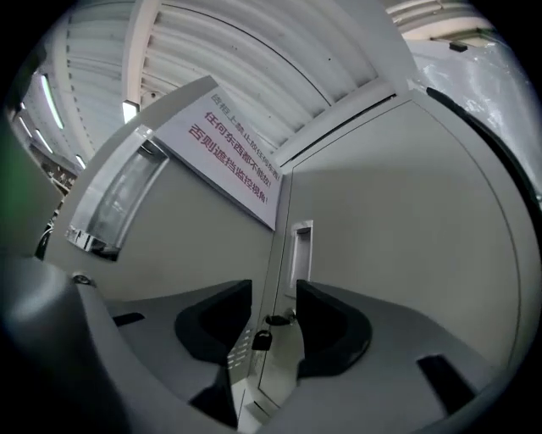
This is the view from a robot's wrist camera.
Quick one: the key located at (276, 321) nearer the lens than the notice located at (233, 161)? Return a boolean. True
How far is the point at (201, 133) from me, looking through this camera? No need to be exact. 0.12 meters
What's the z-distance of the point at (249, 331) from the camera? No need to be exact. 0.15 meters
